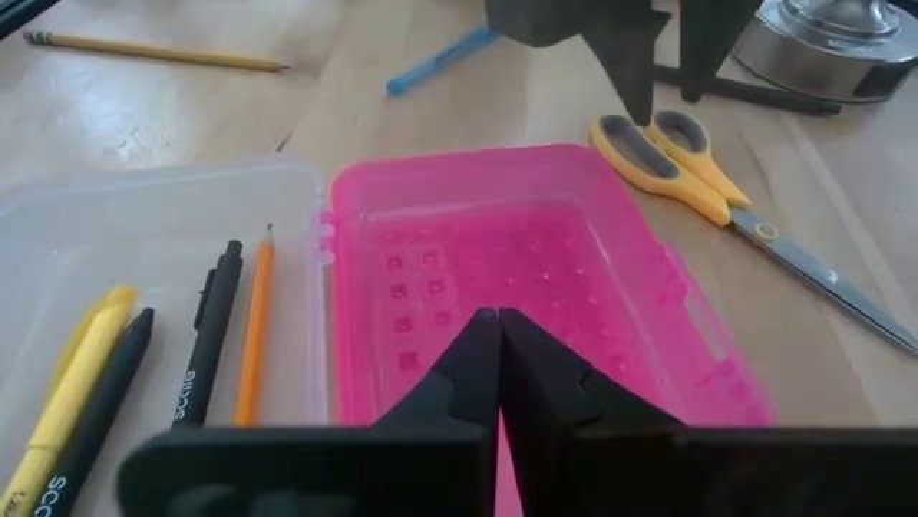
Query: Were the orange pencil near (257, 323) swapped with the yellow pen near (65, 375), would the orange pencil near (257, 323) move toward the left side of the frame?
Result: yes
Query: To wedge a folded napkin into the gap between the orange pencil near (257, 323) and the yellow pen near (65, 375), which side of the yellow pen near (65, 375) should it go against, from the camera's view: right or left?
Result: right
